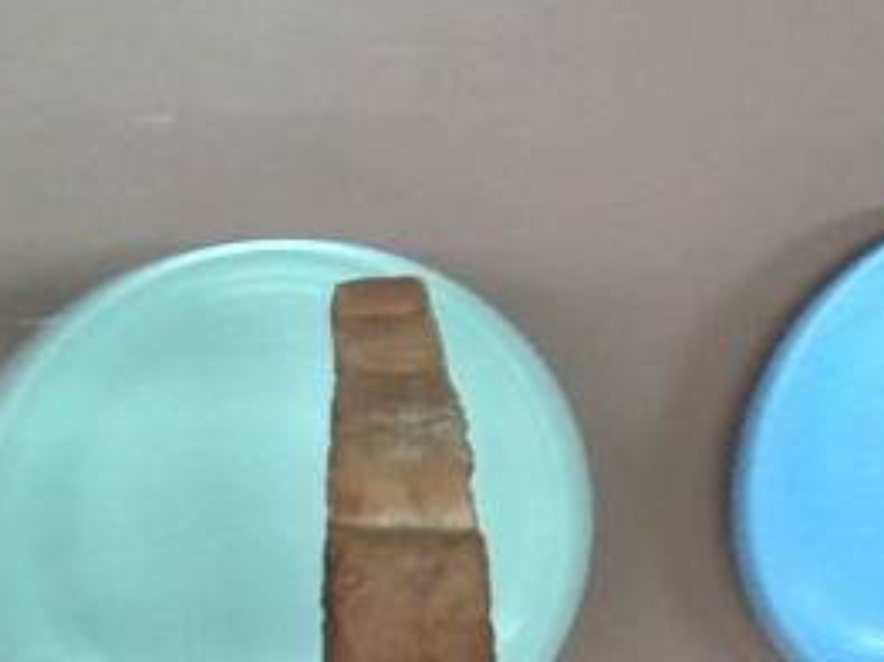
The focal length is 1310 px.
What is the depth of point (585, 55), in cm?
43.5
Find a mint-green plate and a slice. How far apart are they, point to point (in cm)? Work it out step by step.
Mint-green plate: at (133, 521), depth ≈ 43.2 cm
Slice: at (409, 640), depth ≈ 12.6 cm
Offset across the image ≈ 11.6 cm
Depth offset = 43.2 - 12.6 = 30.6 cm
Total distance = sqrt(offset across the image^2 + depth offset^2) = sqrt(11.6^2 + 30.6^2) = 32.7 cm
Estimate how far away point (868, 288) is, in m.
0.466
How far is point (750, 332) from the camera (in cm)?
47.7
